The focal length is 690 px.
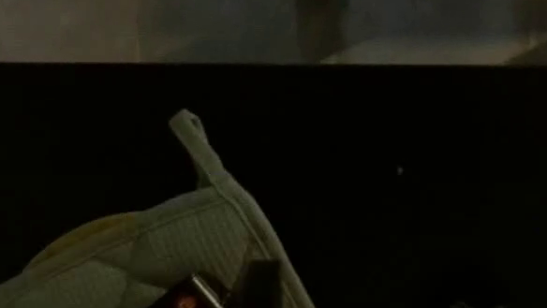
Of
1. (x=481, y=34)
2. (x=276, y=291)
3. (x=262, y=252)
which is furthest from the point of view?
(x=481, y=34)

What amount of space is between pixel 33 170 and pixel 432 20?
841mm

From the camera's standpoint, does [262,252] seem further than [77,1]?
No

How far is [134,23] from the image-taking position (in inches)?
44.72

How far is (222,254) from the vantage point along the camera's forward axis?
1.131ft

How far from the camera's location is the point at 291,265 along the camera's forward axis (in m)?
0.357

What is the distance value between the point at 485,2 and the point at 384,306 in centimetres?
83.5

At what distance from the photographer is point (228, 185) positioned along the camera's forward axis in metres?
0.346

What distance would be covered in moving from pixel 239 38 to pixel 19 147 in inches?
30.69

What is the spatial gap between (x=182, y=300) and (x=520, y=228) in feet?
0.571

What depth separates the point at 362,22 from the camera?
3.604ft

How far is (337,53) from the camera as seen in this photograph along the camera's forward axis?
3.639 feet

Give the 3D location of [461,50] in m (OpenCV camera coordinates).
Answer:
(0.299, -0.165, 1.087)

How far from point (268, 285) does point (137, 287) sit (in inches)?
8.92

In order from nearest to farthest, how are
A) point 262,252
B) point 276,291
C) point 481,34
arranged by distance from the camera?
1. point 276,291
2. point 262,252
3. point 481,34

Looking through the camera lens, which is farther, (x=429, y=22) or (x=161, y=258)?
(x=429, y=22)

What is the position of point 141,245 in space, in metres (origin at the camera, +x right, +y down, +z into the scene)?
(-0.066, 0.047, 0.350)

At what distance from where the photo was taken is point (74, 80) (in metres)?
0.362

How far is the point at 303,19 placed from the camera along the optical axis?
3.637ft

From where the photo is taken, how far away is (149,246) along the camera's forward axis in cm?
35.0

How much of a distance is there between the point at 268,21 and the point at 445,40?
0.924 feet

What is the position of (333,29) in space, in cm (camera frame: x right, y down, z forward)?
(9.8, -19.6, 110.5)

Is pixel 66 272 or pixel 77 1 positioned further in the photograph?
pixel 77 1
